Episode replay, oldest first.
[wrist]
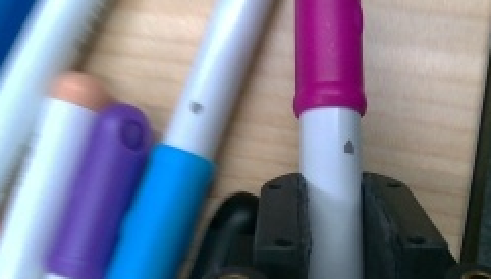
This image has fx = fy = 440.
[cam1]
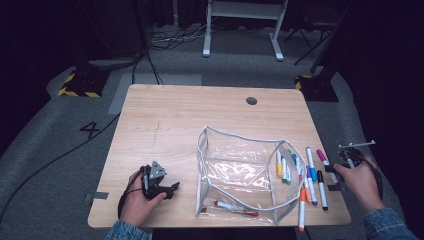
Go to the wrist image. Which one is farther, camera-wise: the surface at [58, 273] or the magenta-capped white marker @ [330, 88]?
surface at [58, 273]

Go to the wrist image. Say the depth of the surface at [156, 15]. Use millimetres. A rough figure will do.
146

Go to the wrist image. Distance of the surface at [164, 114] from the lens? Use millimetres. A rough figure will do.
138

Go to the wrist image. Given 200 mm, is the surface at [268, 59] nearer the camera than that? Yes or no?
Yes.

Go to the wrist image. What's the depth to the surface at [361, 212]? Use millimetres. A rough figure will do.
90

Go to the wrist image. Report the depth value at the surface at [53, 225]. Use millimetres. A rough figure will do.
121

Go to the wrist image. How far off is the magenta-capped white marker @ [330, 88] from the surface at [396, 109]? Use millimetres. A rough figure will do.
46

